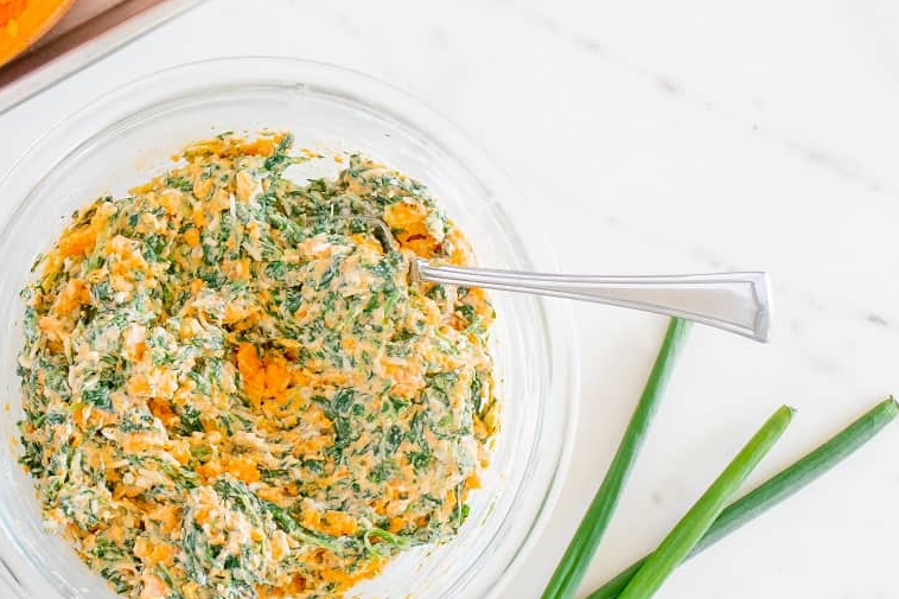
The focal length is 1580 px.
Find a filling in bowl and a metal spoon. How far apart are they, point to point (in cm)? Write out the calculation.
Filling in bowl: at (253, 386), depth ≈ 53.6 cm
Metal spoon: at (635, 291), depth ≈ 50.2 cm
Offset in the image plane ≈ 12.4 cm
Depth offset = 53.6 − 50.2 = 3.4 cm
Distance = √(offset in the image plane² + depth offset²) = √(12.4² + 3.4²) = 12.9 cm
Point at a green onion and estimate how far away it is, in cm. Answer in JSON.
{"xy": [607, 593], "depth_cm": 58.5}
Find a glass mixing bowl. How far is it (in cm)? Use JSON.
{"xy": [138, 155], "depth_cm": 58.1}
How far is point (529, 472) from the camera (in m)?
0.571
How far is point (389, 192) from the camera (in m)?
0.536
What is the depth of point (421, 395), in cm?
51.2
